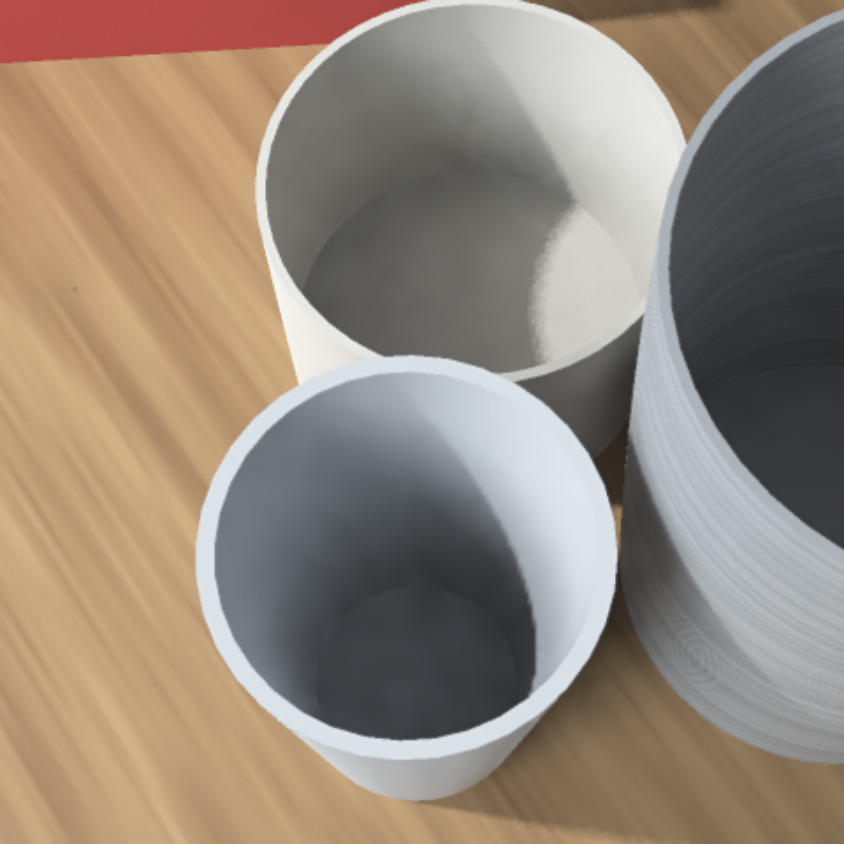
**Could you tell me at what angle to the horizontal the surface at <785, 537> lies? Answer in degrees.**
89 degrees.

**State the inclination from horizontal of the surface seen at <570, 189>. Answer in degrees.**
88 degrees.

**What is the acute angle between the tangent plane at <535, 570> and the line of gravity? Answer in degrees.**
6 degrees.

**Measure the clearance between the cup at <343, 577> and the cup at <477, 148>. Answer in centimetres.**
0.8 cm.

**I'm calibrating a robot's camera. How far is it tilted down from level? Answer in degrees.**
69 degrees.

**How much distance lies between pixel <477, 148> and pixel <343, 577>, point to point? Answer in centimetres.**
10.6 cm.

